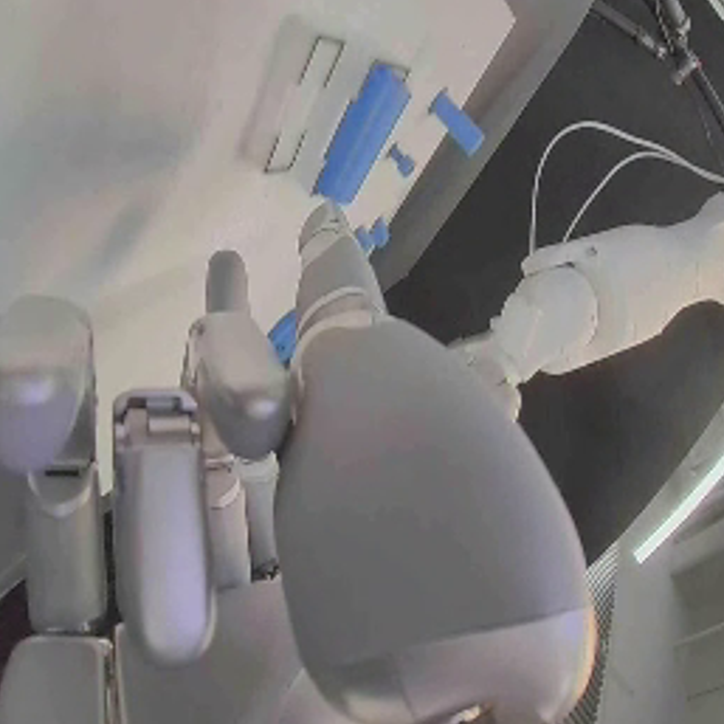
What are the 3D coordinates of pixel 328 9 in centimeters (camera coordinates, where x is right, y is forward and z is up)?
(-1.0, 12.6, 11.2)

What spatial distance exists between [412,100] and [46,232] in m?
0.232

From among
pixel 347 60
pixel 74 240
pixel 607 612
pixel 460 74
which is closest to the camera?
pixel 74 240

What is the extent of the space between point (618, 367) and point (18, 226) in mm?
1259

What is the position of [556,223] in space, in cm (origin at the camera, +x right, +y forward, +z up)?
(40.3, 71.5, 22.1)

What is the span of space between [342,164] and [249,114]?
0.185 ft

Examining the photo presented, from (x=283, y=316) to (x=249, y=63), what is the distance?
248mm

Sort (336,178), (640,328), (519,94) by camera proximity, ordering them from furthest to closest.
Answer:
(519,94), (640,328), (336,178)

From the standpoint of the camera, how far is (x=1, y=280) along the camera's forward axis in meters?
0.087

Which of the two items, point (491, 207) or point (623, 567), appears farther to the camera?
point (623, 567)

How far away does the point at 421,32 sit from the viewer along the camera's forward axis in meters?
0.190

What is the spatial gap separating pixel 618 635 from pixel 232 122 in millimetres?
2451

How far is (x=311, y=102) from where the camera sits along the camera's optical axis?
0.486 ft

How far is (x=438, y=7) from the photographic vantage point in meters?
0.185

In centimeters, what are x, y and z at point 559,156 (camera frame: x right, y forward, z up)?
(40.1, 67.1, 32.1)

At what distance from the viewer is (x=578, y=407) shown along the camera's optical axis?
1.077 meters

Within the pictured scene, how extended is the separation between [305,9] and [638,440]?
51.62 inches

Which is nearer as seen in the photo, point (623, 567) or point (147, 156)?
point (147, 156)

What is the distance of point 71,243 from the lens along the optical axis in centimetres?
10.6

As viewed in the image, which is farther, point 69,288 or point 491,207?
point 491,207

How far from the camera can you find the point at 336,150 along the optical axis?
176mm

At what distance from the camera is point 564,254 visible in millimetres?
388

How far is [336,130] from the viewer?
17.0cm
